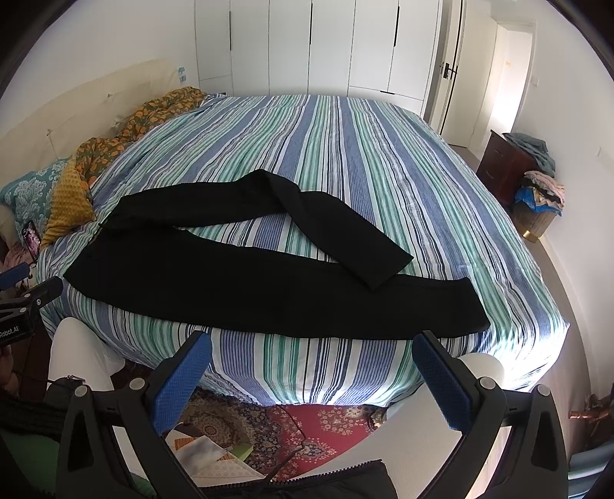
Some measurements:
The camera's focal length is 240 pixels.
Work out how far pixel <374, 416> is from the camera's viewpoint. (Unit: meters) It's about 0.57 meters away.
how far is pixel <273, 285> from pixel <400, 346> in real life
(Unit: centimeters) Straight line: 22 centimeters.
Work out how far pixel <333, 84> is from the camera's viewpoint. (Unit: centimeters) 181 centimeters from the camera.
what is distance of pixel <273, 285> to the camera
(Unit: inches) Looks like 15 inches.
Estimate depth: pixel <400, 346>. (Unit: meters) 0.32 meters or so.
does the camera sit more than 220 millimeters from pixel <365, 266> yes
